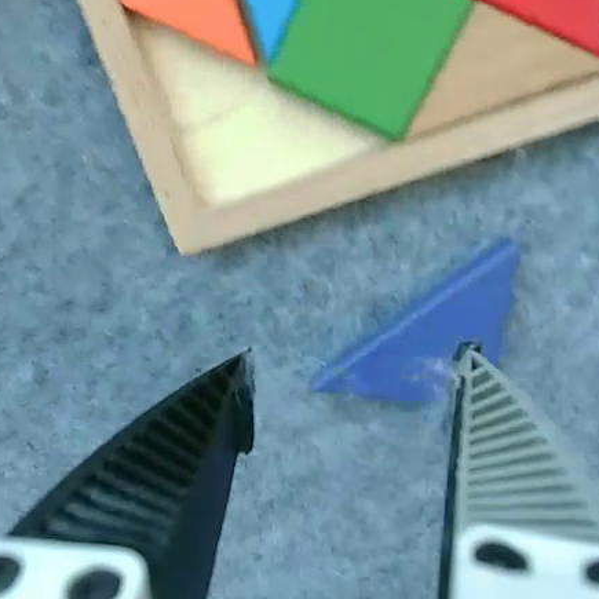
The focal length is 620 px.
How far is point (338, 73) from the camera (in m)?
0.14
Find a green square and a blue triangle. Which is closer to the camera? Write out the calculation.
Green square: at (373, 28), depth ≈ 13.9 cm
Blue triangle: at (401, 364), depth ≈ 16.1 cm
Comparison: 13.9 < 16.1
Answer: green square
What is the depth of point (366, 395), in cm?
17.5
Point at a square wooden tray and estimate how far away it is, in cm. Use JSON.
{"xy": [208, 216], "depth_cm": 16.3}
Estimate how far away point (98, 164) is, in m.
0.17
